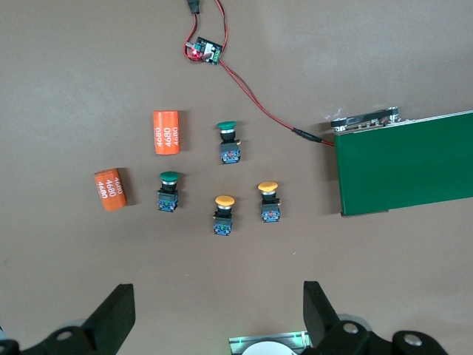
For the orange cylinder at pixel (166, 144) to come in line with the fixed gripper, does it have to move right? Write 1 for yes and 0 for no.
1
are my fingertips right of the green button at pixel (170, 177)? Write 1 for yes and 0 for no.
1
Would the fingertips stop short of the orange cylinder with the gripper advancing 20 centimetres? Write 1 for yes and 0 for no.
1
